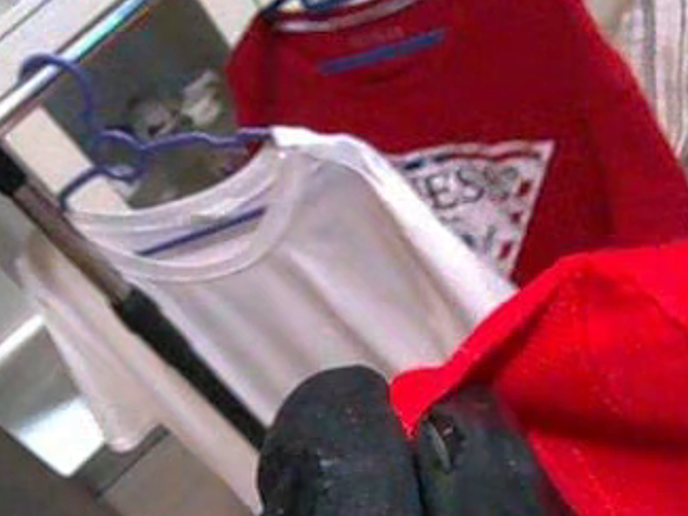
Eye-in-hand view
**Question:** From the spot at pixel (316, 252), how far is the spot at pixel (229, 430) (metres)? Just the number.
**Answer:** 0.193

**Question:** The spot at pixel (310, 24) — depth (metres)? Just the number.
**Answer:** 0.693

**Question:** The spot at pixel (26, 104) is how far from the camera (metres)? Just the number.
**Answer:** 0.580

